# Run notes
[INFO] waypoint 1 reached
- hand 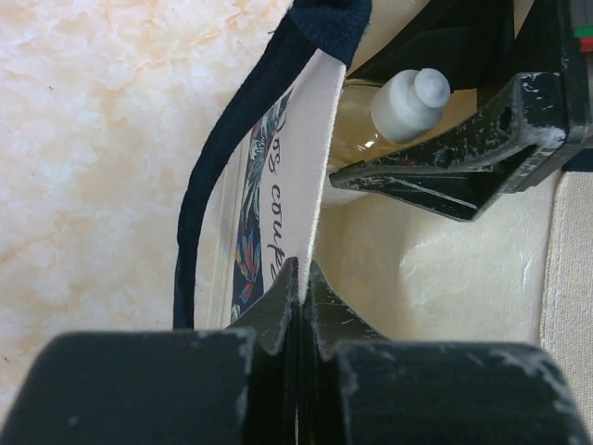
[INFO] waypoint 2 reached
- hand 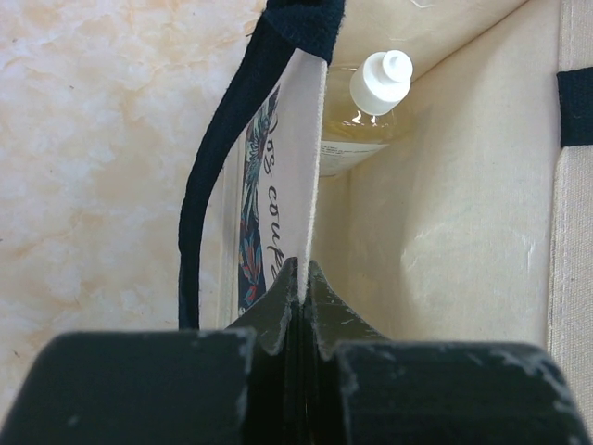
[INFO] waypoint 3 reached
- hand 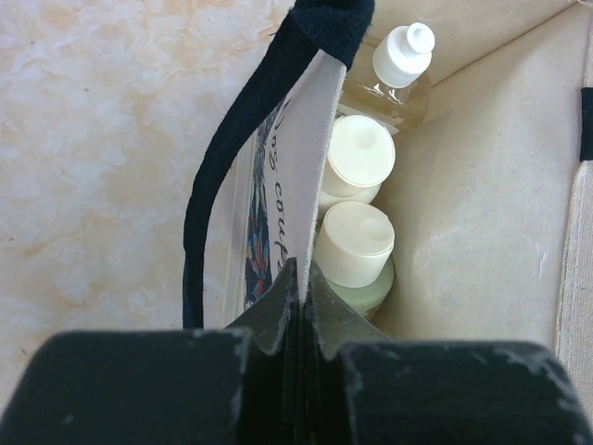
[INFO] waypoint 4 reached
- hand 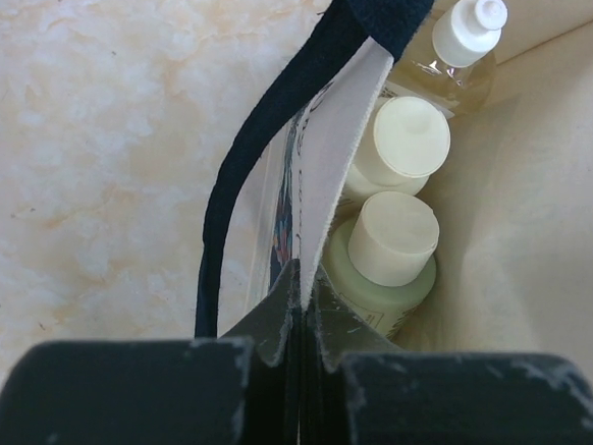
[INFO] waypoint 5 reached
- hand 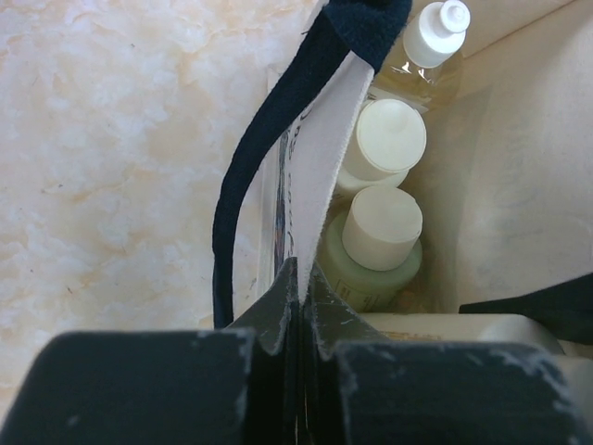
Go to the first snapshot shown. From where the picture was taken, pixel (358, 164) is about 7.2 inches away.
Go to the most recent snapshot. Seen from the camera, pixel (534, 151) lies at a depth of 7.9 inches.
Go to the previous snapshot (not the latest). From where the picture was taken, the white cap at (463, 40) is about 7.7 inches away.
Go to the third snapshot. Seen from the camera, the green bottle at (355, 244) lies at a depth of 8.5 inches.
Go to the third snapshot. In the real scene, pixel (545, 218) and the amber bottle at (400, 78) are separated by 4.3 inches, point to point.
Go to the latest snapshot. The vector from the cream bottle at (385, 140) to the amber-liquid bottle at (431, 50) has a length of 2.1 inches.
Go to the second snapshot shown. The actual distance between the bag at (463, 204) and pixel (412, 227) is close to 1.4 inches.
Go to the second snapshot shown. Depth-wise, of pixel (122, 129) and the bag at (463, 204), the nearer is the bag at (463, 204).
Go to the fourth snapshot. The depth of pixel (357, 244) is 8.9 inches.
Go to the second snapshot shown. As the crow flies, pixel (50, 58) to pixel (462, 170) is 13.9 inches.
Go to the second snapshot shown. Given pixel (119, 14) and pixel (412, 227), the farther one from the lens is pixel (119, 14).
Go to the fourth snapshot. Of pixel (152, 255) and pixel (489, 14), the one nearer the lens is pixel (489, 14).
